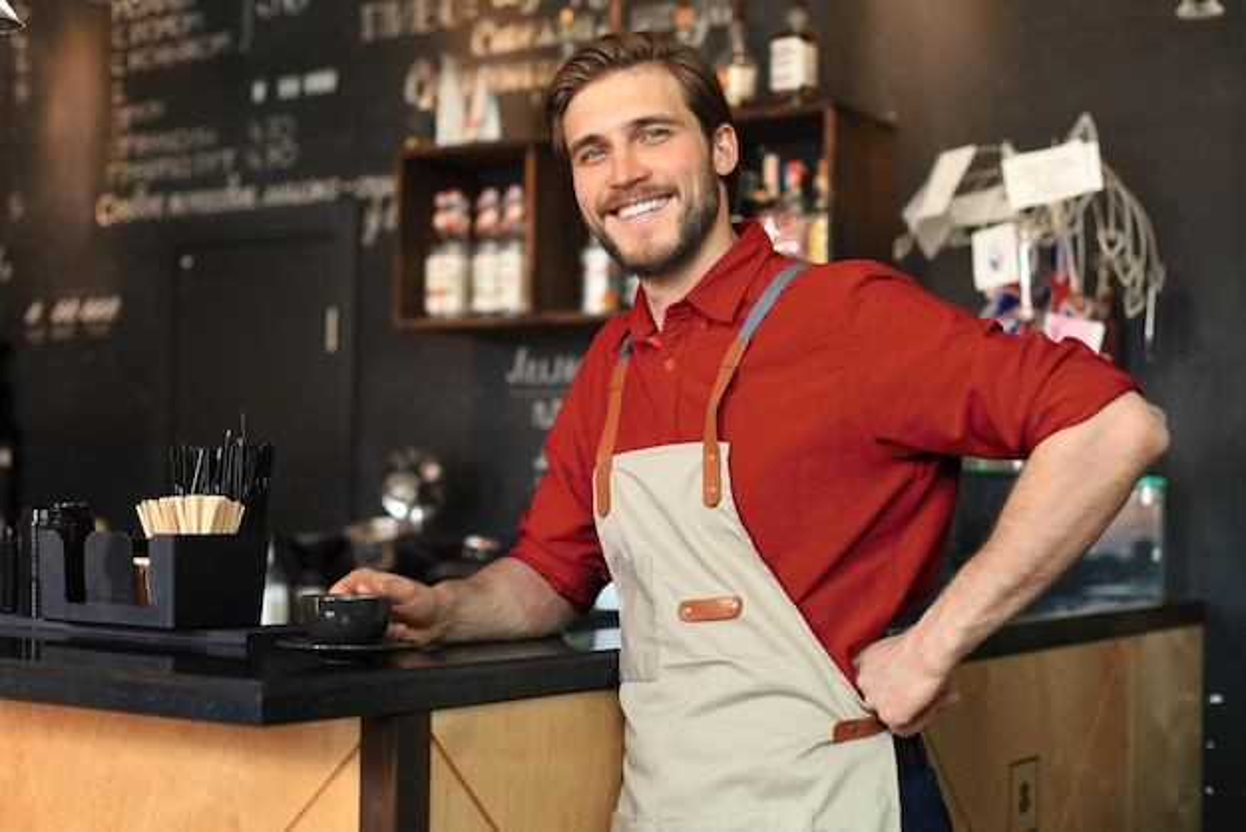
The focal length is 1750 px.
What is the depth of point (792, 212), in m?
4.039
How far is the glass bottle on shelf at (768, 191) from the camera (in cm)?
410.9
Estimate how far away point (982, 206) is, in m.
4.016
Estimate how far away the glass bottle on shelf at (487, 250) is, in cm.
461.7
